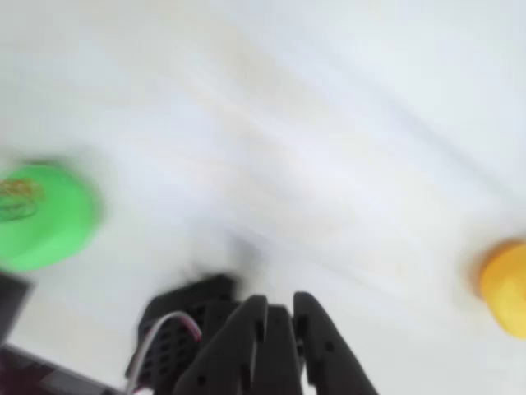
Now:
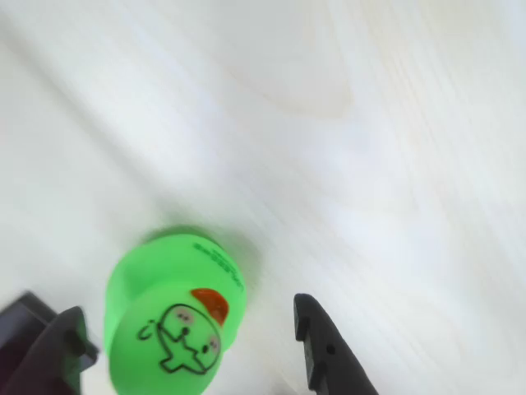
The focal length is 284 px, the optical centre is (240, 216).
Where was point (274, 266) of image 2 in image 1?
[118, 209]
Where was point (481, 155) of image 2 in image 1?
[227, 74]
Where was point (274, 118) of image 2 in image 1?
[69, 98]
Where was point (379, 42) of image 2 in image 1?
[119, 18]
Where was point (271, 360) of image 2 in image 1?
[147, 281]
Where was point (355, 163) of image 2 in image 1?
[142, 111]
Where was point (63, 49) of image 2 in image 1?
out of view
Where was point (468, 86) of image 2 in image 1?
[196, 28]
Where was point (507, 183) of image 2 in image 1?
[255, 88]
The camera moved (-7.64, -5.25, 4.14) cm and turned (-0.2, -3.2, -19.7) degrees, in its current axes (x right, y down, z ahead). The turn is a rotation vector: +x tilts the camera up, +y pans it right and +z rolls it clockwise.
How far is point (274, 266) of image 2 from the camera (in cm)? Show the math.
Same point in image 1: (118, 209)
Lens distortion: small
Corrected for the turn = (118, 209) rotated by (0.2, 3.2, 19.7) degrees = (145, 171)
Shift in x = 145 - 274 = -129 px
Pixels from centre = 145 - 240 = -95 px
Depth = (focal length × move right - pixels from centre × move ahead) / shift = (284 × (-7.64) - (-95) × 4.14) / (-129) = (-2169.76 - (-393.3)) / (-129) = -1776.46 / (-129) = 13.8 cm
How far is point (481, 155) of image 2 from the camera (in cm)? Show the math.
Same point in image 1: (227, 74)
Lens distortion: small
Corrected for the turn = (227, 74) rotated by (0.2, 3.2, 19.7) degrees = (292, 79)
Shift in x = 292 - 481 = -189 px
Pixels from centre = 292 - 240 = 52 px
Depth = (focal length × move right - pixels from centre × move ahead) / shift = (284 × (-7.64) - 52 × 4.14) / (-189) = (-2169.76 - 215.28) / (-189) = -2385.04 / (-189) = 12.6 cm
